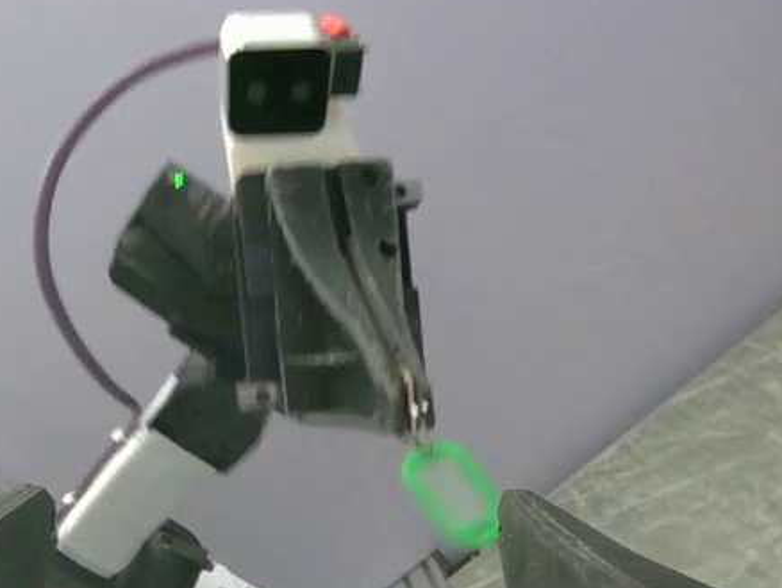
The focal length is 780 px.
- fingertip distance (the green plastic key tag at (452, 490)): 10.9 cm
